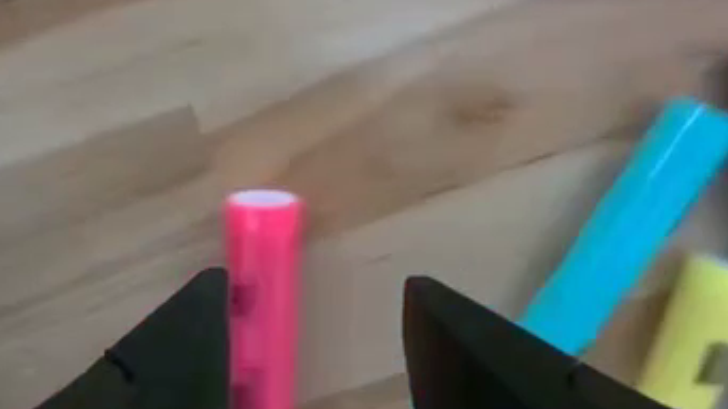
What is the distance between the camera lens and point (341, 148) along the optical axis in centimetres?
17.5

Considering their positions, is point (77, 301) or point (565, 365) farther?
point (77, 301)

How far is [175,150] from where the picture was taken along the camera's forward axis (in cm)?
16.7

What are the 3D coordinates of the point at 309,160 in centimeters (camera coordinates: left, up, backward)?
(1.4, 1.1, -17.4)

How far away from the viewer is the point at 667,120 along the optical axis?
17.6 cm

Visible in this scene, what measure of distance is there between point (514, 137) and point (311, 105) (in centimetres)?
5.2

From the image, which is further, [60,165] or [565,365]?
[60,165]

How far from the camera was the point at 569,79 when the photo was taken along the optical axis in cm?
18.0

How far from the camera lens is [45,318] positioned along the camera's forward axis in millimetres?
173

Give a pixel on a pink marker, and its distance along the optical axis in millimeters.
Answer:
(260, 352), 172 millimeters

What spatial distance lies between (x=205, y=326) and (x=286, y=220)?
84mm

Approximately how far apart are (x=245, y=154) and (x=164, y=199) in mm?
24

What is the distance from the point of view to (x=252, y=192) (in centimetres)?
17.2

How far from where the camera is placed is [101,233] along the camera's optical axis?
0.556ft

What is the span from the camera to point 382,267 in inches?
7.27

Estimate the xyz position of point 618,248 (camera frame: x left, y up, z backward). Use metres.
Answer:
(-0.060, -0.010, -0.177)

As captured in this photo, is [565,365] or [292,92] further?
[292,92]

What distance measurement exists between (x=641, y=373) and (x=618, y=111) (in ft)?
0.242
